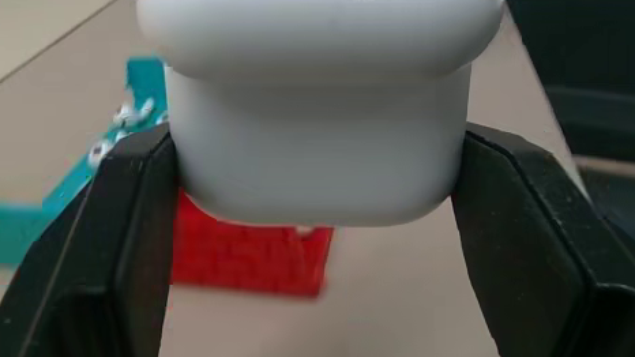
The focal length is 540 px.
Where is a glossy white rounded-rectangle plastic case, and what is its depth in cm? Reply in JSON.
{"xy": [322, 75], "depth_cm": 7.4}
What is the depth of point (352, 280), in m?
0.186
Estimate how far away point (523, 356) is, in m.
0.069
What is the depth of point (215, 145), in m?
0.086
